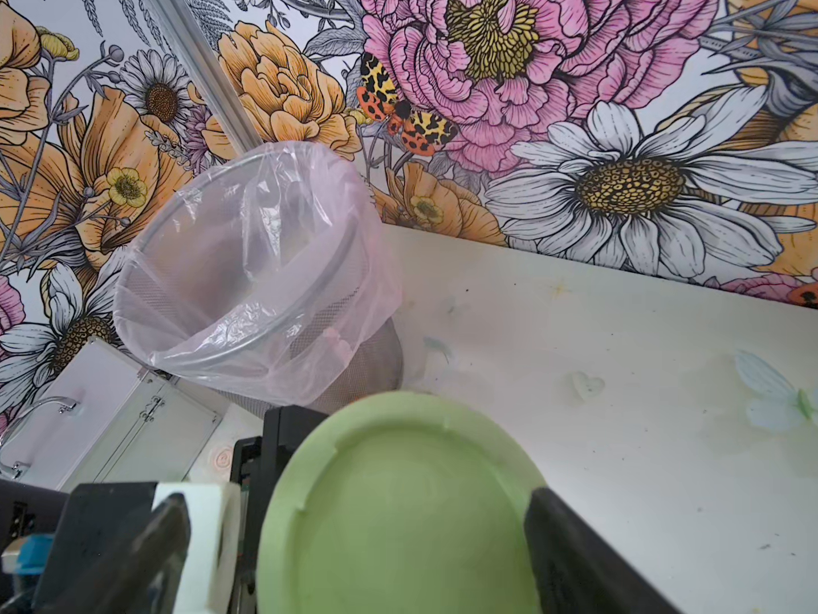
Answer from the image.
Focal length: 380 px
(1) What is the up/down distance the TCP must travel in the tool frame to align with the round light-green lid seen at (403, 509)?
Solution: 8 mm down.
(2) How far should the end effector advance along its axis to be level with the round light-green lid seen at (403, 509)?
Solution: 5 mm.
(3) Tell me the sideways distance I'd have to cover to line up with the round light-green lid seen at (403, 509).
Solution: 12 mm to the right.
